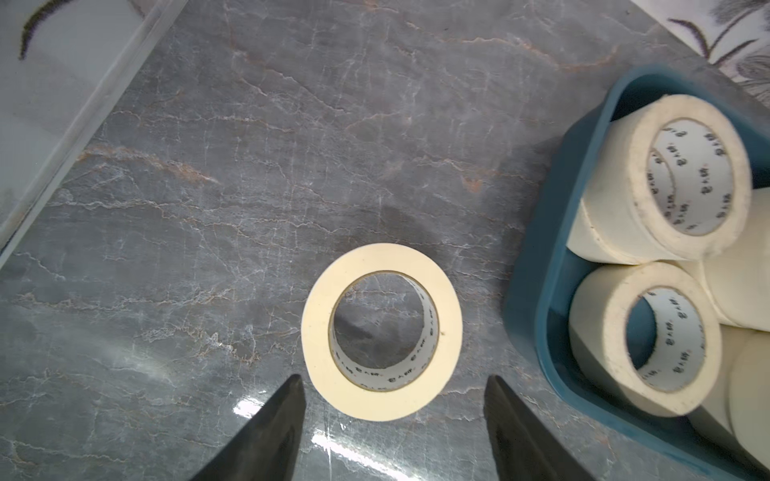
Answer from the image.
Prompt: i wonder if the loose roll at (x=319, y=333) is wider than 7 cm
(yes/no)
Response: yes

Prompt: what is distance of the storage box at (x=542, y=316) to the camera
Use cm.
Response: Somewhere near 17.3 cm.

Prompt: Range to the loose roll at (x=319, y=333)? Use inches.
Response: 7.2 in from the camera.

